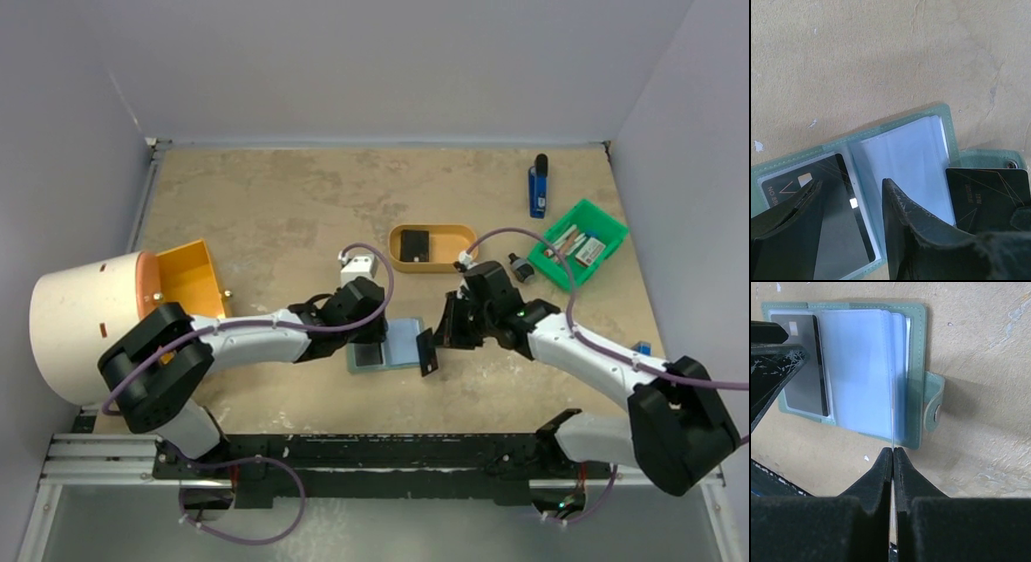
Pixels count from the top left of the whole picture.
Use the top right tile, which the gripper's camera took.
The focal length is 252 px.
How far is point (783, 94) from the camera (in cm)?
15.8
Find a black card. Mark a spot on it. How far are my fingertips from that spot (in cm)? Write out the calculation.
Where the fingertips would meet: pixel (852, 184), depth ≈ 14.8 cm
Black card: pixel (987, 195), depth ≈ 17.4 cm
Ahead = object depth - fingertip depth = 17.4 - 14.8 = 2.6 cm
Right of the fingertips ≈ 9.3 cm
Down from the fingertips ≈ 1.2 cm
Total distance = √(ahead² + right² + down²) = √(2.6² + 9.3² + 1.2²) = 9.7 cm
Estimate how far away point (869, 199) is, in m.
0.176
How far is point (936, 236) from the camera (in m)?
0.067
